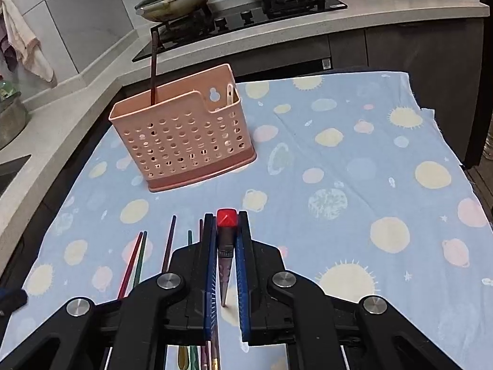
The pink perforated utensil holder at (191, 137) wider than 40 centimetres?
no
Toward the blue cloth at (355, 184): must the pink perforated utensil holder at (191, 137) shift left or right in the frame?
right
